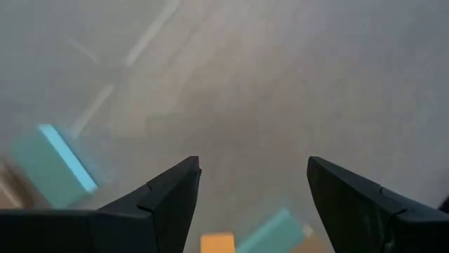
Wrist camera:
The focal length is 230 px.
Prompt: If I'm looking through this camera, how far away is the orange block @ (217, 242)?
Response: 0.204 m

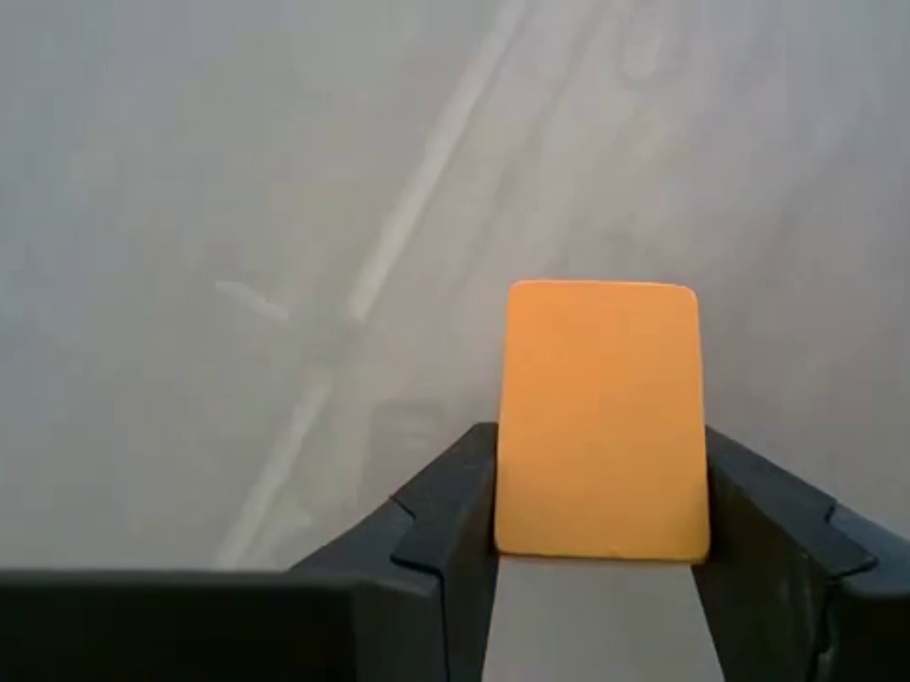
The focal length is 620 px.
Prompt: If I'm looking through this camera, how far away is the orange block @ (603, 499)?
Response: 0.085 m

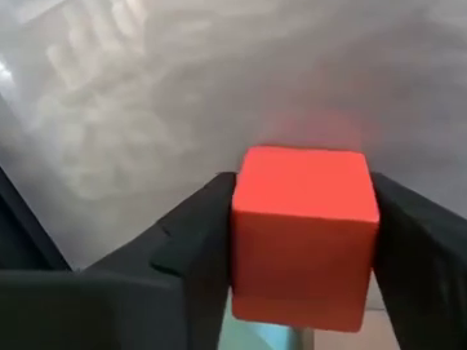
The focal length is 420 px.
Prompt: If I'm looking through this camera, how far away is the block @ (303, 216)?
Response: 0.083 m

